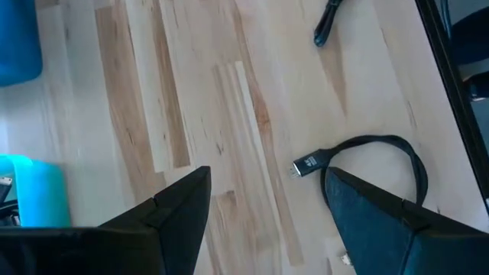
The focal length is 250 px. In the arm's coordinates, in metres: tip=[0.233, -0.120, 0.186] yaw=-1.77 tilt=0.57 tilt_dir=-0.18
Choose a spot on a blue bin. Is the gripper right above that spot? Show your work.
Blue bin: pixel (21, 56)
Going straight down, the gripper lands at: (258, 191)
Error right in the picture ≈ -0.276 m
Error up in the picture ≈ 0.154 m
Picture right, in the arm's axes = (cos(yaw), sin(yaw)) = (cos(-1.77), sin(-1.77)) = (-0.198, -0.980)
Picture up, in the arm's axes = (-sin(yaw), cos(yaw)) = (0.980, -0.198)
Move = error right · picture right + error up · picture up = -0.276 · (-0.198, -0.980) + 0.154 · (0.980, -0.198) = (0.206, 0.240) m
Goal = tip + move = (0.233, -0.120) + (0.206, 0.240) = (0.439, 0.120) m
Distance to move = √(0.206² + 0.240²) = 0.316 m
Lined up (within 0.02 m)? 0.316 ≥ 0.02, so no
